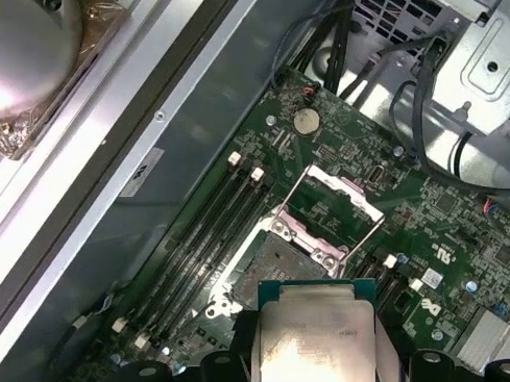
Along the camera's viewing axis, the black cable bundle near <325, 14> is 30.2 cm out.
